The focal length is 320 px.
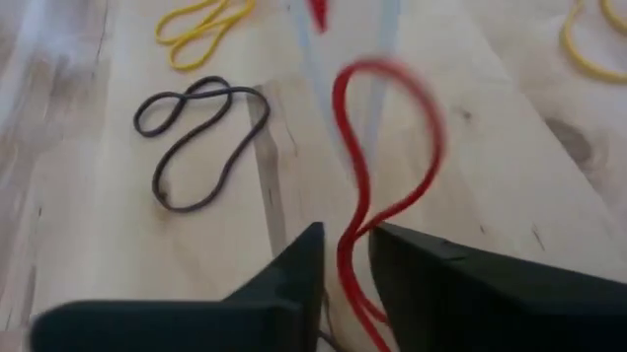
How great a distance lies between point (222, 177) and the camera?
0.158 metres

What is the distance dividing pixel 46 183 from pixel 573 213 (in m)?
0.258

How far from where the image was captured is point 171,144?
0.175 meters

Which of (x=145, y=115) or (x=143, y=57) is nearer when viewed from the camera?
(x=145, y=115)

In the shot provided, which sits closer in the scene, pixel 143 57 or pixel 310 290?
pixel 310 290

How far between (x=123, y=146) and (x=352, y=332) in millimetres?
157

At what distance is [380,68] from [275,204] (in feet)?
0.297

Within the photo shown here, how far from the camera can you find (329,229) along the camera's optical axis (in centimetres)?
13.7

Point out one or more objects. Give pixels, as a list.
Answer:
- red band (378, 186)

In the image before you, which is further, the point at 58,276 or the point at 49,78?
the point at 49,78

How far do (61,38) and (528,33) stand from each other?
0.317 meters

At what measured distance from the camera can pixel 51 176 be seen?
0.181 m

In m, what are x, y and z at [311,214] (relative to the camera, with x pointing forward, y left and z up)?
(0.141, 0.001, -0.017)

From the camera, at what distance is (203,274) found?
0.453ft

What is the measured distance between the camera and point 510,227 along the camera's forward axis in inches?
4.85

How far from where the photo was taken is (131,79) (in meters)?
0.207

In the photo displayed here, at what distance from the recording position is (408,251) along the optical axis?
0.079 meters

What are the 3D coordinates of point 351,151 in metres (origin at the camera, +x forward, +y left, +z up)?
(0.150, -0.018, 0.012)
